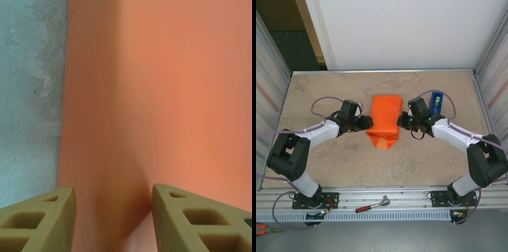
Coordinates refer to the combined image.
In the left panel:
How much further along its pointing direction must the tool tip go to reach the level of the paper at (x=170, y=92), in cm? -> 3.2 centimeters.
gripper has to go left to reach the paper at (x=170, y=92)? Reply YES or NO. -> NO.
